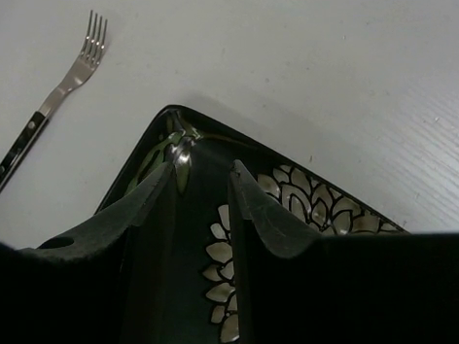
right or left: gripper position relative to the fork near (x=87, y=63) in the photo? right
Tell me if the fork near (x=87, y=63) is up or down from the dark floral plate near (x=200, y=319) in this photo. up
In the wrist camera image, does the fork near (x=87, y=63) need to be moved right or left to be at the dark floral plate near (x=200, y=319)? right
